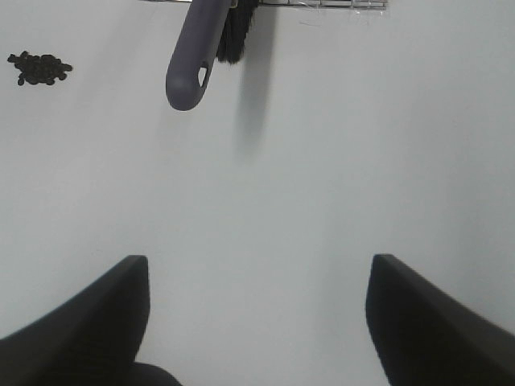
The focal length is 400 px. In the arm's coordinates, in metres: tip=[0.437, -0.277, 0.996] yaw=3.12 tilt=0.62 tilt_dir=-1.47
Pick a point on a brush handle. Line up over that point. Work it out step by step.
Brush handle: at (193, 56)
Where the gripper would land: (274, 282)
Error right in the image ≈ -0.057 m
Error up in the image ≈ 0.164 m
Image right, in the arm's axes = (cos(yaw), sin(yaw)) = (cos(3.12), sin(3.12)) = (-1.000, 0.022)
Image up, in the arm's axes = (-sin(yaw), cos(yaw)) = (-0.022, -1.000)
Move = error right · image right + error up · image up = -0.057 · (-1.000, 0.022) + 0.164 · (-0.022, -1.000) = (0.053, -0.165) m
New position = tip + move = (0.437, -0.277) + (0.053, -0.165) = (0.490, -0.442) m
Length of the move = √(0.053² + (-0.165)²) = 0.173 m
Already lined up (within 0.02 m)? 0.173 ≥ 0.02, so no
